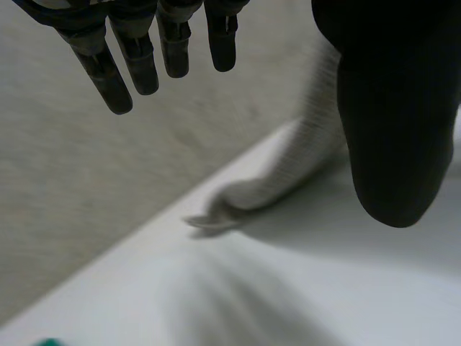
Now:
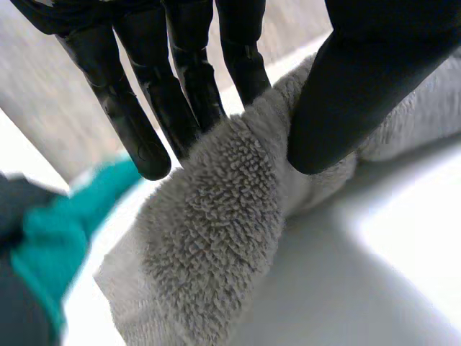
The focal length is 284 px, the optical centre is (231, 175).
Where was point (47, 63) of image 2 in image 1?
out of view
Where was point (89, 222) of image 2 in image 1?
out of view
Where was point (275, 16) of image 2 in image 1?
[190, 140]
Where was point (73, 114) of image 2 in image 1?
out of view
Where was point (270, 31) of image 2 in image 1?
[187, 155]
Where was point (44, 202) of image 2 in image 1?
out of view
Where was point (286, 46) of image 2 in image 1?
[205, 167]
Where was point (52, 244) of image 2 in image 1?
out of view
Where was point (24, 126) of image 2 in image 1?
out of view
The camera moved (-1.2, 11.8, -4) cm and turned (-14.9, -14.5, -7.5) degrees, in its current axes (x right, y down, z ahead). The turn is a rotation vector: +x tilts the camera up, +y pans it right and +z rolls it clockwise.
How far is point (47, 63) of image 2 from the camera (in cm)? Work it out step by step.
Same point in image 1: out of view, so can't triangulate
Depth ≈ 55.7 cm
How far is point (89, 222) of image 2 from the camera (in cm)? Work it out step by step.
Same point in image 1: out of view, so can't triangulate
Depth ≈ 29.7 cm
